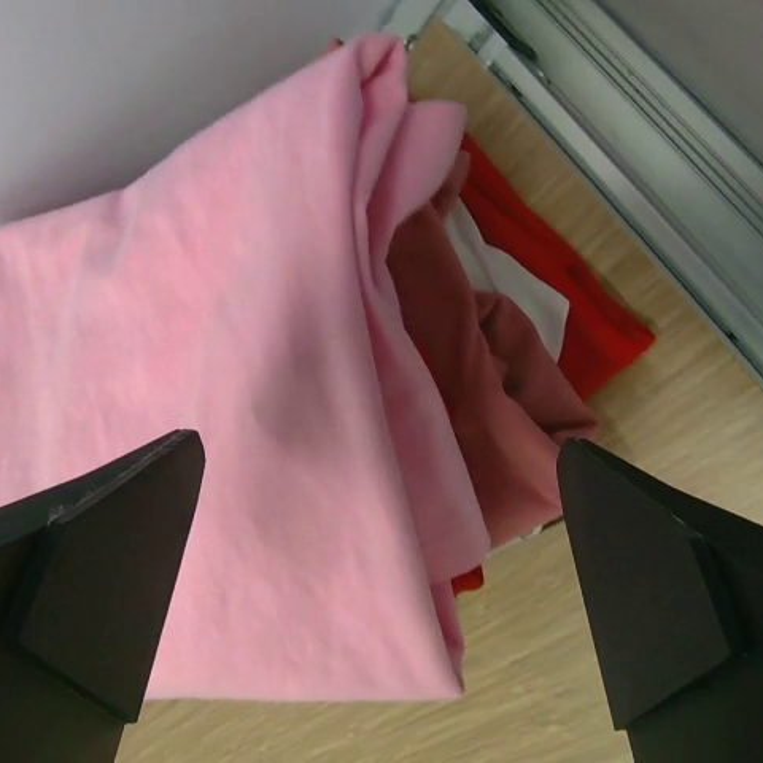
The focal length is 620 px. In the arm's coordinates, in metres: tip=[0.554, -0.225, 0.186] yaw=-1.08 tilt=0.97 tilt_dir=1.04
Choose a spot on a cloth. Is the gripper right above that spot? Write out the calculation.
Cloth: at (606, 337)
Going straight down, the gripper lands at: (537, 410)
Offset right in the picture ≈ 0.010 m
Offset up in the picture ≈ 0.027 m
Picture right, in the arm's axes = (cos(yaw), sin(yaw)) = (cos(-1.08), sin(-1.08)) = (0.471, -0.882)
Picture up, in the arm's axes = (-sin(yaw), cos(yaw)) = (0.882, 0.471)
Move = offset right × picture right + offset up × picture up = 0.010 × (0.471, -0.882) + 0.027 × (0.882, 0.471) = (0.029, 0.004) m
New position = tip + move = (0.554, -0.225) + (0.029, 0.004) = (0.583, -0.221) m
Length of the move = √(0.029² + 0.004²) = 0.029 m
Lined up (within 0.02 m)? 0.029 ≥ 0.02, so no
